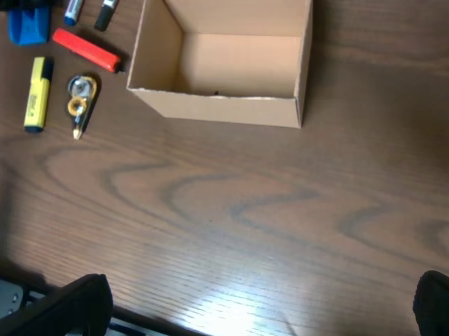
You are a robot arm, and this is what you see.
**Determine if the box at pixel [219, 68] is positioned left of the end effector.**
Yep.

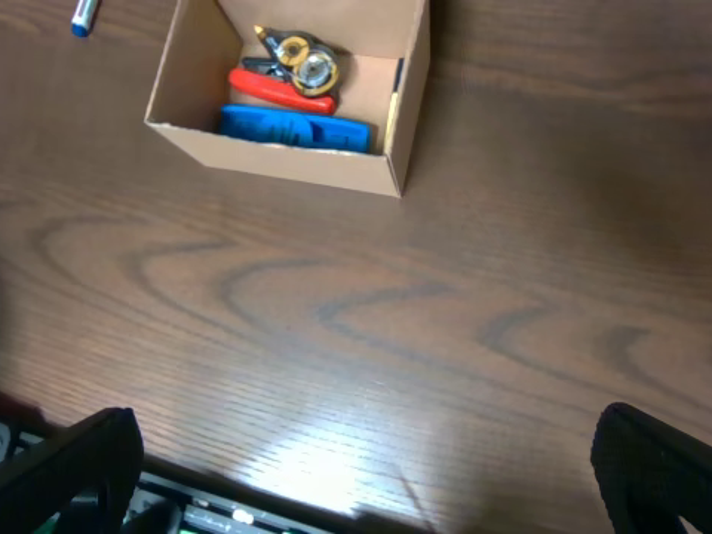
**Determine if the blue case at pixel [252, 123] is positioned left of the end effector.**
Yep.

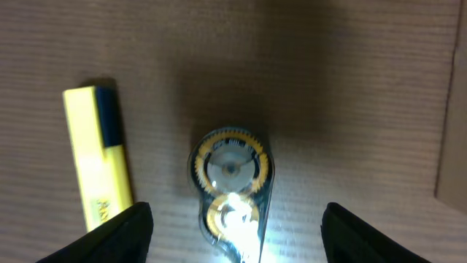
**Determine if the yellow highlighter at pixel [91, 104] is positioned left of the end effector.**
Yep.

